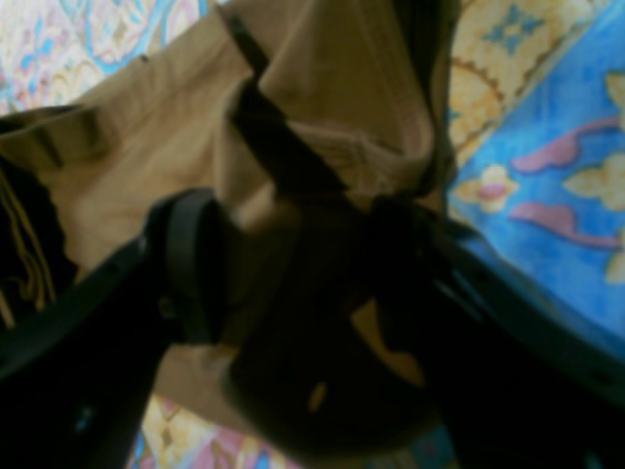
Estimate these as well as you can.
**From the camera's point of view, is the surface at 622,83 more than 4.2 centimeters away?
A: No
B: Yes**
B

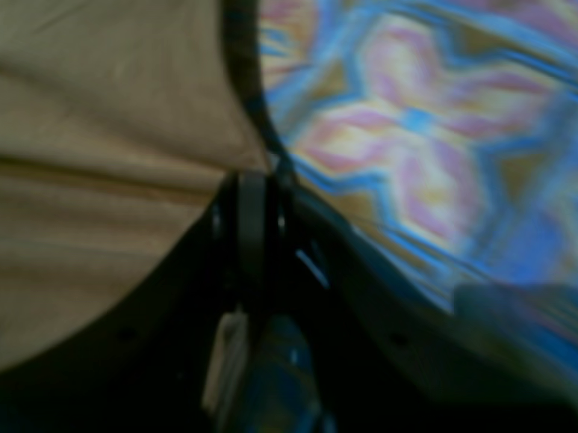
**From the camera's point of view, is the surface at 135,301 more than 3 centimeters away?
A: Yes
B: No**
A

